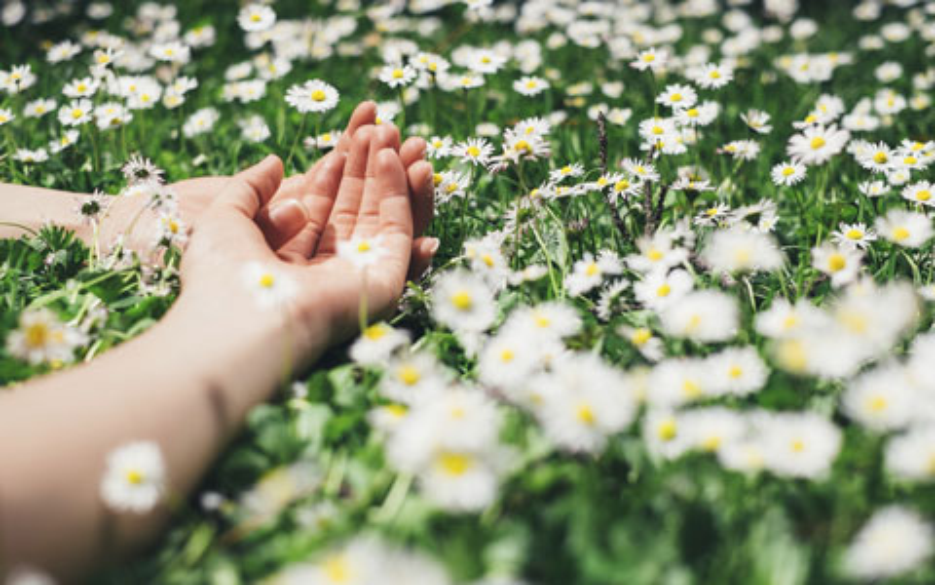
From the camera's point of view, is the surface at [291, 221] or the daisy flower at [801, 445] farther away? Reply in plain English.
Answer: Farther: the surface at [291, 221]
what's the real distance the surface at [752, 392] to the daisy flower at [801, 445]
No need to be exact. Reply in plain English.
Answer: 5 cm or so.
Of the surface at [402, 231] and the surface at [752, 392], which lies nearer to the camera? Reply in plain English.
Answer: That's the surface at [752, 392].
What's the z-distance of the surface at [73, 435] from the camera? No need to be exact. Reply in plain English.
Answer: The depth is 40 cm.
